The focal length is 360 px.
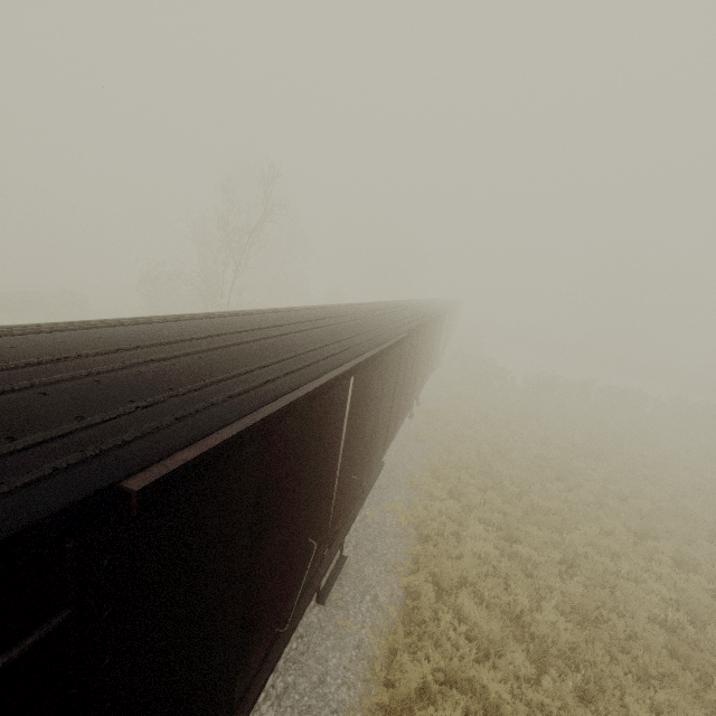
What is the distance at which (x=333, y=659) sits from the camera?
5863 millimetres

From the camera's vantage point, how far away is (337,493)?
5.98 m

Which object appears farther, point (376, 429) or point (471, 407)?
point (471, 407)

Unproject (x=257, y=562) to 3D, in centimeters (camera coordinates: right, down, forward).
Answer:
(-100, 204, 357)

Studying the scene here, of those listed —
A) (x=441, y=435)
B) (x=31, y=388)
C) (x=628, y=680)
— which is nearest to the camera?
(x=31, y=388)

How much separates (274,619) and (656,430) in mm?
25408

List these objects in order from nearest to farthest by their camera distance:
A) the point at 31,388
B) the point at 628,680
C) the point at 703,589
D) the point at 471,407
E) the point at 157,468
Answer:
the point at 157,468 → the point at 31,388 → the point at 628,680 → the point at 703,589 → the point at 471,407

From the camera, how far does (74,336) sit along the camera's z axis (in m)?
3.26

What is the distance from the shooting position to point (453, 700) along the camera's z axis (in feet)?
19.0

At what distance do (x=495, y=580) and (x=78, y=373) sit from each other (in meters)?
8.87

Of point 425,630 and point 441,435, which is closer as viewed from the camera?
point 425,630

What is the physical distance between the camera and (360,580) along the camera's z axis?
748cm

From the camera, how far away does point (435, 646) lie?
6.81 m

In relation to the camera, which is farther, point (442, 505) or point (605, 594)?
point (442, 505)

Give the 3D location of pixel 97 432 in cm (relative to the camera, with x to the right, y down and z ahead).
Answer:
(-148, 42, 204)

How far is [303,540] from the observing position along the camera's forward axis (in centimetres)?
481
